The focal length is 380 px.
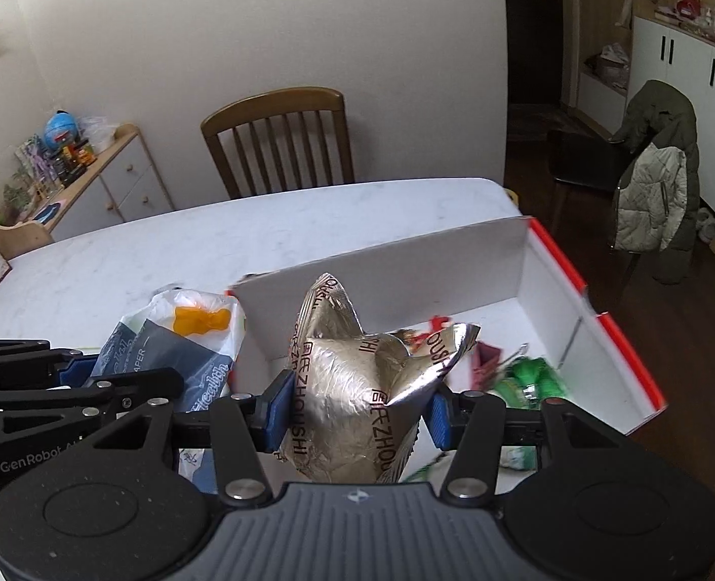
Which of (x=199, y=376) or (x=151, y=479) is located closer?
(x=151, y=479)

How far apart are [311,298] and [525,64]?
9.732 feet

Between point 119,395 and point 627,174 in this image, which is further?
point 627,174

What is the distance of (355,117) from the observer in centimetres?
114.8

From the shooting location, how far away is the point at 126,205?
1033mm

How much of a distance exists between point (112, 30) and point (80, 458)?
138.7 cm

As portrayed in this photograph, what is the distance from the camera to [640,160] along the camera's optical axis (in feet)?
2.87

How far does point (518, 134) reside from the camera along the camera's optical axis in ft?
7.39

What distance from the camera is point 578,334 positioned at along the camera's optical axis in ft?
0.89

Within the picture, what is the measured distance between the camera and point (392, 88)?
1.08m

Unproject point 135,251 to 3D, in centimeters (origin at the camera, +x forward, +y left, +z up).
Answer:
(57.2, 38.2, 6.6)

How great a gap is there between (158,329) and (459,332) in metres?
0.15

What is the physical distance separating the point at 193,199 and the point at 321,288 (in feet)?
4.50

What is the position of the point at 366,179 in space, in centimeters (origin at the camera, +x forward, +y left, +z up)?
(132.0, -3.3, 39.8)

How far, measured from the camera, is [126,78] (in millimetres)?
952

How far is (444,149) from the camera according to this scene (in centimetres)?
123.8

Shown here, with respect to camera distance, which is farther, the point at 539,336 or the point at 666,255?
the point at 666,255

